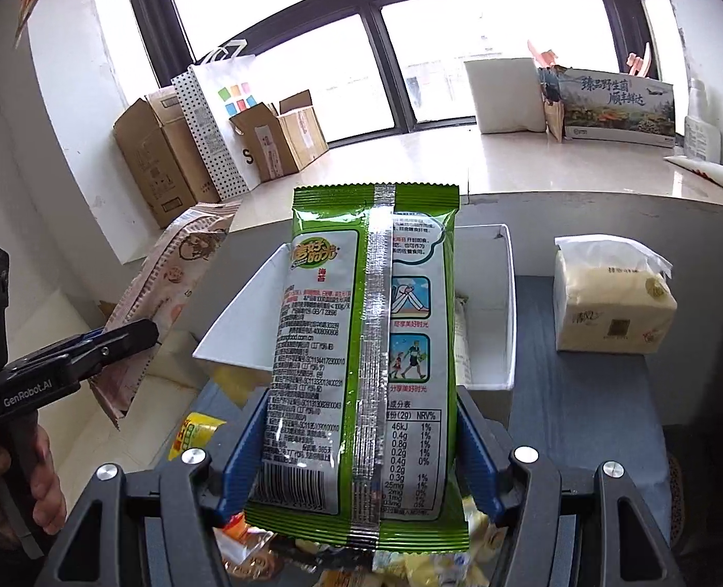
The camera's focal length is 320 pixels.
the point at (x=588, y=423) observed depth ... 8.8 inches
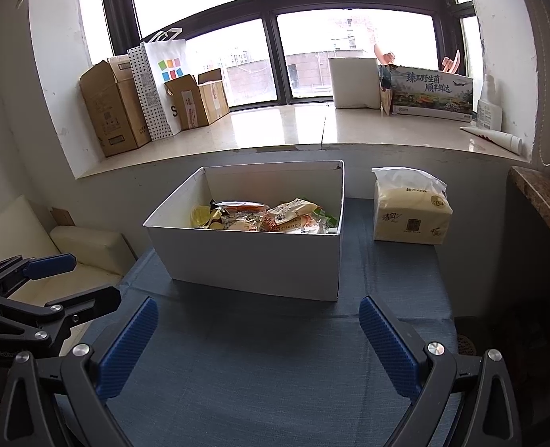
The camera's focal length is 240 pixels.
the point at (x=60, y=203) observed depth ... 33.6 inches
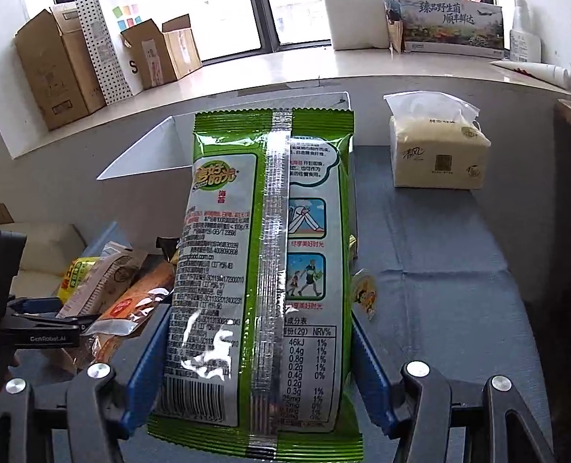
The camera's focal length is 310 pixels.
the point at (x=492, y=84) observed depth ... 15.3 inches
